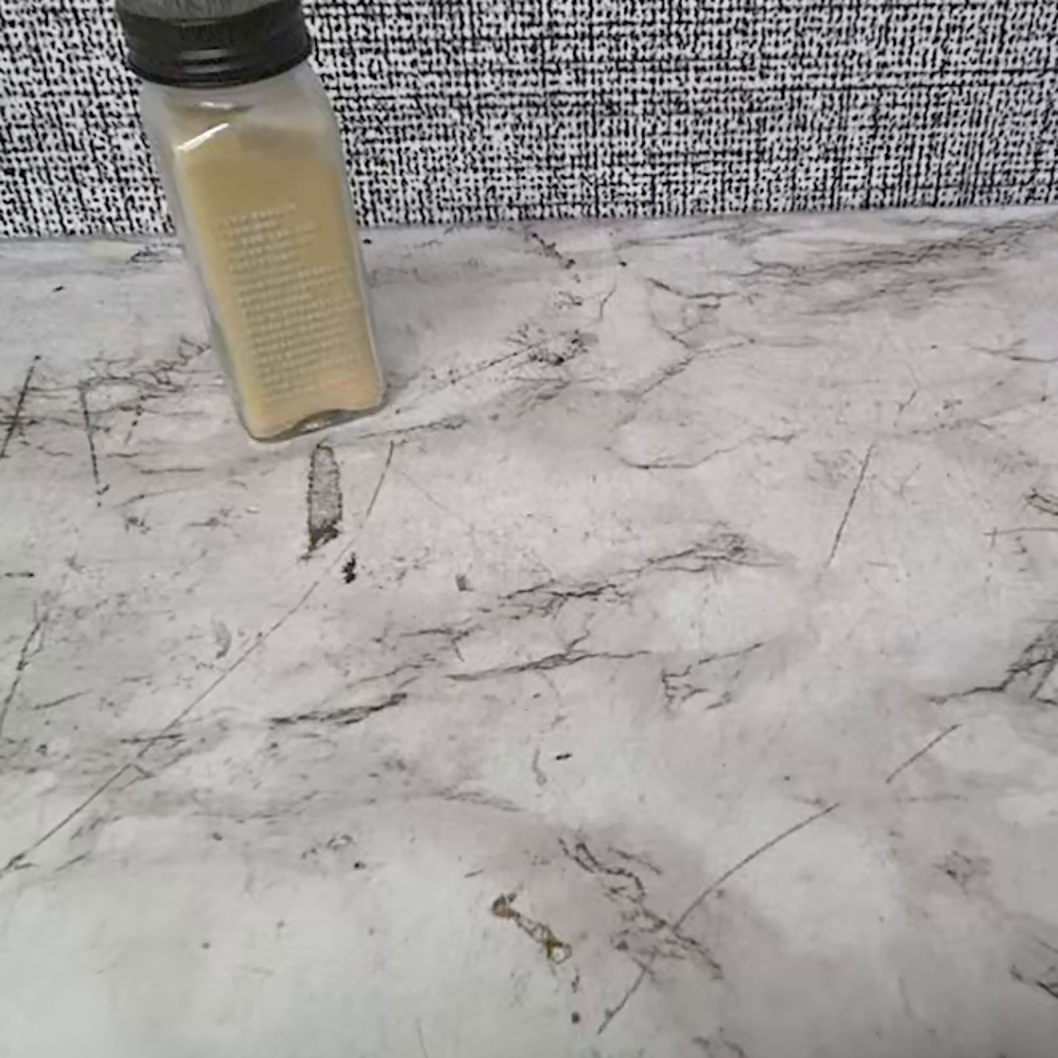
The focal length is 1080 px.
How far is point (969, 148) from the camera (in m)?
0.450
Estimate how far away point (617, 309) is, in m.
0.373
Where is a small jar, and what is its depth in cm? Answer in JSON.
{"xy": [245, 144], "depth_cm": 26.1}
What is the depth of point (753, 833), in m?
0.226
